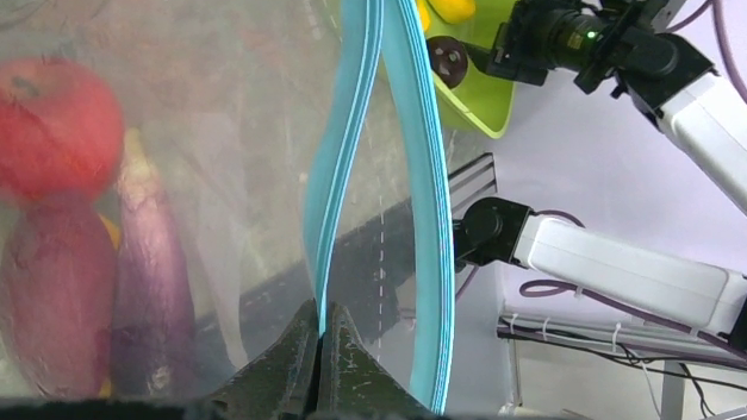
[request] Does the red apple located at <36, 129> appear on the right-hand side relative to the gripper?
[reply] Nope
[request] Depth of the red apple located at <36, 129> from the viewer?
[reply] About 236 millimetres
